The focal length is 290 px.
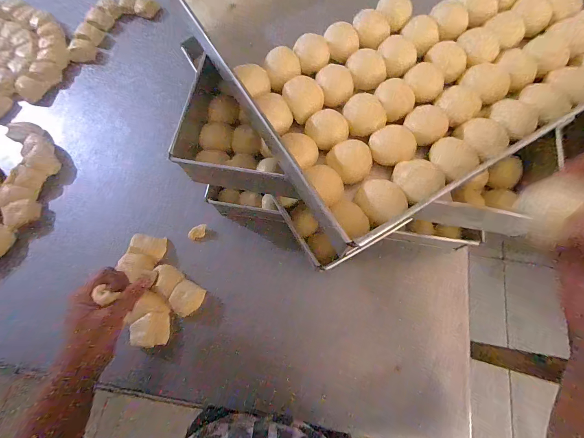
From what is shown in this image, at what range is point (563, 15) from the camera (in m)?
0.327

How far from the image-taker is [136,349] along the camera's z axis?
0.421 m

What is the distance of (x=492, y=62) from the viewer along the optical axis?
31.5 cm

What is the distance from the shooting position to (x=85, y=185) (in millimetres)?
527

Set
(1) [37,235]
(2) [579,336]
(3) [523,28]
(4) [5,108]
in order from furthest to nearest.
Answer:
(4) [5,108]
(1) [37,235]
(3) [523,28]
(2) [579,336]

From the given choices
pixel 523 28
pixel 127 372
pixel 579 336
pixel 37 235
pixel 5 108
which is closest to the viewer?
pixel 579 336

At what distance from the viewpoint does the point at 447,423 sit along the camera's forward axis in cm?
40.3

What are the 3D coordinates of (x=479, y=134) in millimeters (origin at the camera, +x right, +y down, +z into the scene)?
(184, -83, 282)

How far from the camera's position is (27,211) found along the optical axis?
0.504 meters

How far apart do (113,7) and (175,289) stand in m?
0.644

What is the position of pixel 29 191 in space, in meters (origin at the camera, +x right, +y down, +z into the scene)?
(-0.467, -0.050, 0.513)

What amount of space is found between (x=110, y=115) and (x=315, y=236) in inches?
19.16

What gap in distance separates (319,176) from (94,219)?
1.495 feet

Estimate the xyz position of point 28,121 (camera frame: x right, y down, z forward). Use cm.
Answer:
(-51.4, -19.0, 56.1)

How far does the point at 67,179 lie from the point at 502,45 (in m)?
0.695

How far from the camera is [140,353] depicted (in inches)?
16.61

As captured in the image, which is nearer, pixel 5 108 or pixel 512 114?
pixel 512 114

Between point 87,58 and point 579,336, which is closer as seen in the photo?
point 579,336

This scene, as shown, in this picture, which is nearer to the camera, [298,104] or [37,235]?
[298,104]

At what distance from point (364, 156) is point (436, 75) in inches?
5.14

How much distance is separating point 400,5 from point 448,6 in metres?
0.056

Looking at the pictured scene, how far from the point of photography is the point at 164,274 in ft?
1.466

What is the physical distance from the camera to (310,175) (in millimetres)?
277
